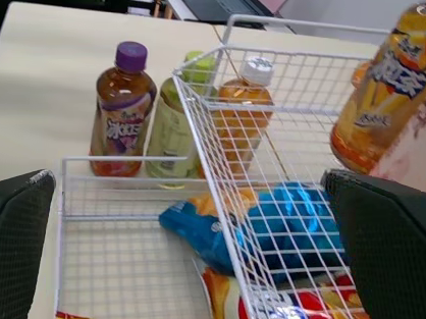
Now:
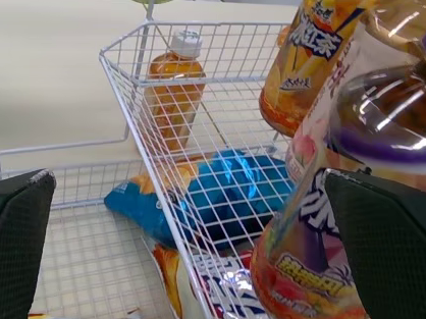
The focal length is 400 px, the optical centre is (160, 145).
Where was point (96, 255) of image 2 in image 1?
[145, 270]
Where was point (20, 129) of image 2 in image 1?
[87, 139]
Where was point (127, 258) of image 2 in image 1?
[176, 278]
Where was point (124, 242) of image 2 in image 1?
[175, 261]
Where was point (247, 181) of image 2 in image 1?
[310, 215]
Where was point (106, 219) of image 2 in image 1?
[159, 236]
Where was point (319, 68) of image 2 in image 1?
[401, 107]
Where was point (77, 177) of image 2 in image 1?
[136, 192]
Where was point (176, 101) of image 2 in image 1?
[243, 126]
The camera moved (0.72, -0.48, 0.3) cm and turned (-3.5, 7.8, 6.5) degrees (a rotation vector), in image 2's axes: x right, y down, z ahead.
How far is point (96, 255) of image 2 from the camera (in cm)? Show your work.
Match in image 1: (145, 270)
Lens distortion: small
With the camera's turn undone = (145, 270) rotated by (3.5, -7.8, -6.5) degrees = (104, 249)
Disparity in x = 104 - 96 = 8 px, too small to triangulate
Depth by eye ≈ 37.6 cm
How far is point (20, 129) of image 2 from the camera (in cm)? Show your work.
Match in image 1: (87, 139)
Lens distortion: small
With the camera's turn undone = (87, 139) rotated by (3.5, -7.8, -6.5) degrees = (27, 126)
Disparity in x = 27 - 20 = 7 px, too small to triangulate
Depth by eye ≈ 47.2 cm
